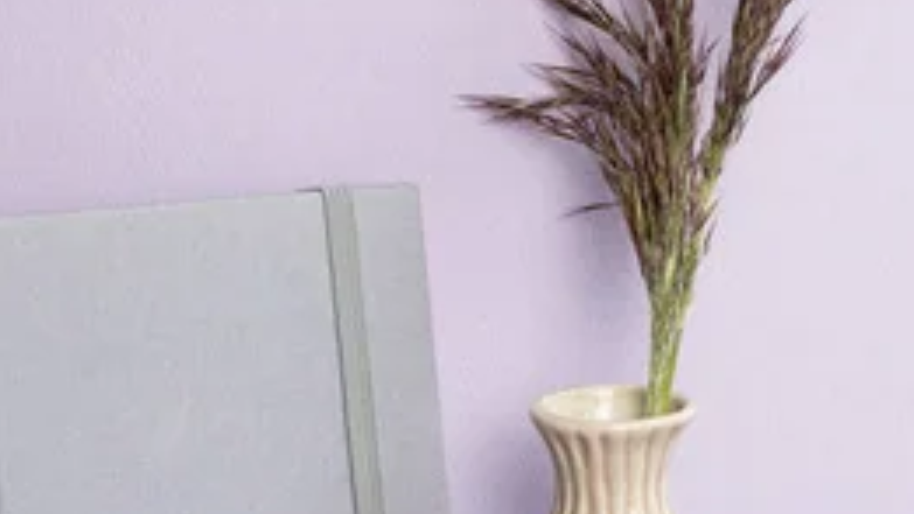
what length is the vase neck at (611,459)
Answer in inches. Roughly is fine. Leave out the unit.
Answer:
1
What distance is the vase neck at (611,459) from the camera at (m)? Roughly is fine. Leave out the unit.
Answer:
0.78
